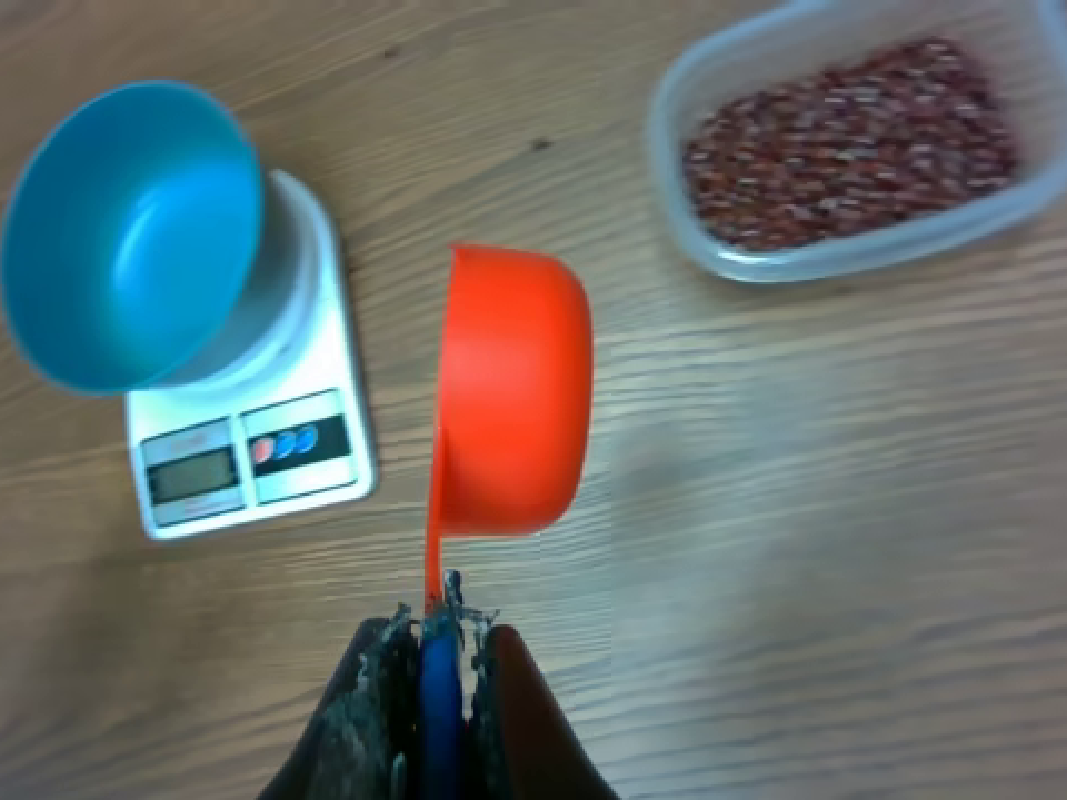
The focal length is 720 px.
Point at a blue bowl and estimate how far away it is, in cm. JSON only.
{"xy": [130, 236], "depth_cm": 44.2}
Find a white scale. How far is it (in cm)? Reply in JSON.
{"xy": [250, 441], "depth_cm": 42.2}
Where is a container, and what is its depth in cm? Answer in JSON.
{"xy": [812, 34], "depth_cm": 31.8}
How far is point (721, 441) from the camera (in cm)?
36.0
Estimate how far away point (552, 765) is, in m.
0.060
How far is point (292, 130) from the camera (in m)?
0.473
